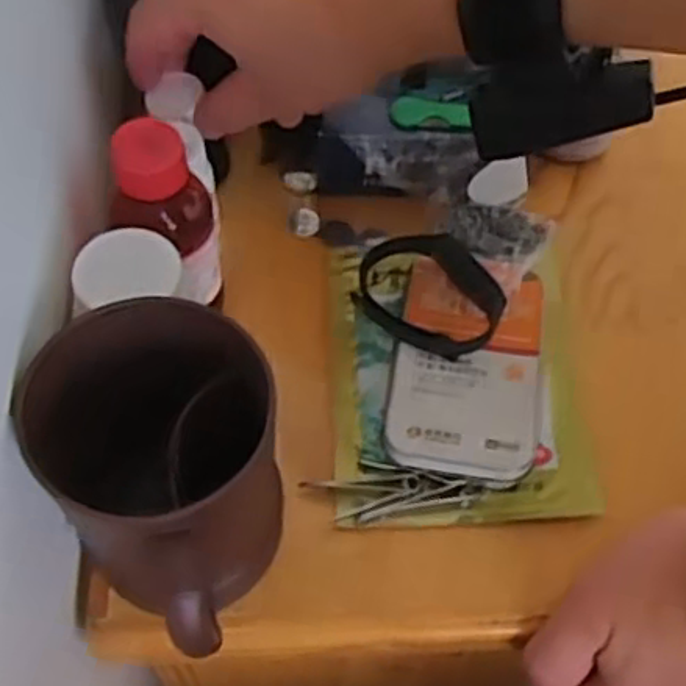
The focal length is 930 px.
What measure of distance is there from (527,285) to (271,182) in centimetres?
15.0

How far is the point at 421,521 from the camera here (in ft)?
1.292

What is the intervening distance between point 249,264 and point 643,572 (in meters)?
0.239

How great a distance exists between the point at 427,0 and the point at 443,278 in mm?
136

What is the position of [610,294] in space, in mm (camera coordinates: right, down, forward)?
(131, -24, 458)

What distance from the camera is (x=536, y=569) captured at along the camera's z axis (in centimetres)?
38.7

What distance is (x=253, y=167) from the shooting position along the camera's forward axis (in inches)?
19.62

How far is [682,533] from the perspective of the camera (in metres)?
0.355

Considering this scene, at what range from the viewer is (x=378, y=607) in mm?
378

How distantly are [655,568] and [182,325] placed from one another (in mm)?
192

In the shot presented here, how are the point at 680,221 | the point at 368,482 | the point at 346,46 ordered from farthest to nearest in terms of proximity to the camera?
1. the point at 680,221
2. the point at 368,482
3. the point at 346,46

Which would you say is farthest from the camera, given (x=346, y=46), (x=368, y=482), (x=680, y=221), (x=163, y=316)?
(x=680, y=221)

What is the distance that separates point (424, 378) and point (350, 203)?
12.4cm

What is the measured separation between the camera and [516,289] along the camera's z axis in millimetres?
431

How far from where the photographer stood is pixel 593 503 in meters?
0.399

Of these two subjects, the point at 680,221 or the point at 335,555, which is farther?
the point at 680,221

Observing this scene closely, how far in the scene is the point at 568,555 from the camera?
0.388 m

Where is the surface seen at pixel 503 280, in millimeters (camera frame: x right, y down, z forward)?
(75, -29, 434)

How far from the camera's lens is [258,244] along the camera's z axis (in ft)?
1.541

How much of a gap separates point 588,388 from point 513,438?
0.056 metres

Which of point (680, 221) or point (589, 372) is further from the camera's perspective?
point (680, 221)

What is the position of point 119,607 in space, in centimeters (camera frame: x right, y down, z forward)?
(-9.0, 10.6, 37.1)

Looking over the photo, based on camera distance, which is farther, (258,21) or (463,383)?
(463,383)
